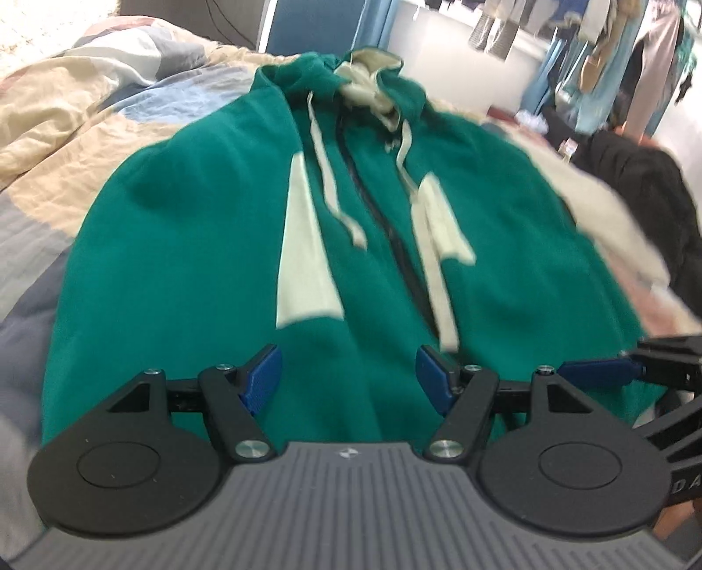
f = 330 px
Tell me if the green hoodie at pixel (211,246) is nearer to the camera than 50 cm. Yes.
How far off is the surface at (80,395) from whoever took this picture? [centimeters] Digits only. 13.1
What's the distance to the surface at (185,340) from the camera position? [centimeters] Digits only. 17.6
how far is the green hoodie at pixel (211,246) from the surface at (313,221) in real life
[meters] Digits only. 0.086
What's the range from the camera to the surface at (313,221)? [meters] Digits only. 0.270
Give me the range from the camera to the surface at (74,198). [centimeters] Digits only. 25.5
